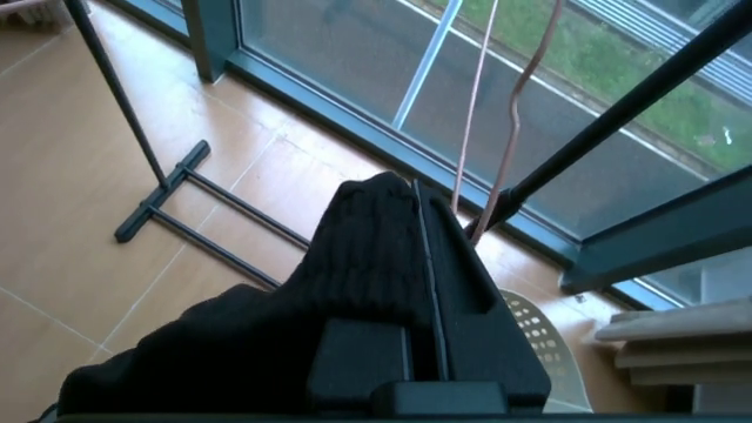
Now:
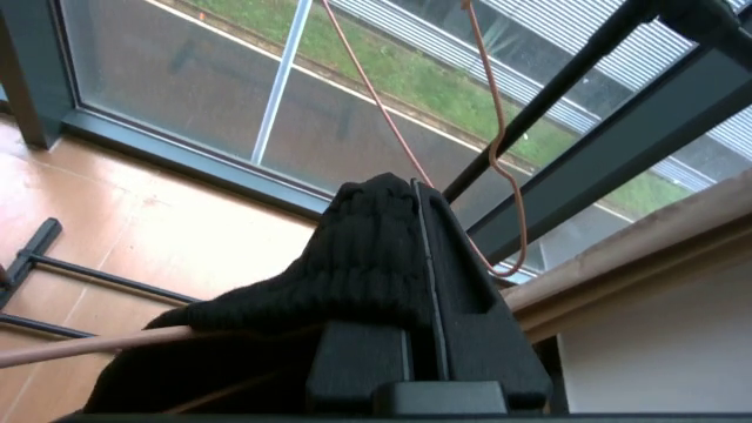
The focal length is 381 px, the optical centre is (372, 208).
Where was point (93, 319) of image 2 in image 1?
[218, 230]
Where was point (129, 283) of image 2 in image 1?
[250, 208]
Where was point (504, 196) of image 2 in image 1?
[654, 204]
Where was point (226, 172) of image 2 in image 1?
[351, 123]
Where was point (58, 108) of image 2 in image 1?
[224, 47]
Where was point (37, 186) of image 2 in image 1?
[199, 112]
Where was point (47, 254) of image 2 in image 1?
[196, 170]
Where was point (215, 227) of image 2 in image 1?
[331, 174]
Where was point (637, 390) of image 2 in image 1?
out of view
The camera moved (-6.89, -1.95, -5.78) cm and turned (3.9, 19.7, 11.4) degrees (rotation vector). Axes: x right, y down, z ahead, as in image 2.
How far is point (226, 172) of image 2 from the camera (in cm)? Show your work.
Match in image 1: (351, 123)
Lens distortion: small
With the camera's turn undone = (351, 123) rotated by (-3.9, -19.7, -11.4) degrees = (198, 164)
Shift in x = 198 − 226 = -28 px
Pixels from centre = 198 − 372 = -174 px
Depth = (focal length × move right − pixels from centre × move ahead) / shift = (381 × (-6.89) − (-174) × (-5.78)) / (-28) = (-2625.09 − 1005.72) / (-28) = -3630.81 / (-28) = 129.7 cm
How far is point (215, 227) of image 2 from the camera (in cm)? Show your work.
Match in image 1: (331, 174)
Lens distortion: small
With the camera's turn undone = (331, 174) rotated by (-3.9, -19.7, -11.4) degrees = (185, 222)
Shift in x = 185 − 215 = -30 px
Pixels from centre = 185 − 372 = -187 px
Depth = (focal length × move right − pixels from centre × move ahead) / shift = (381 × (-6.89) − (-187) × (-5.78)) / (-30) = (-2625.09 − 1080.86) / (-30) = -3705.95 / (-30) = 123.5 cm
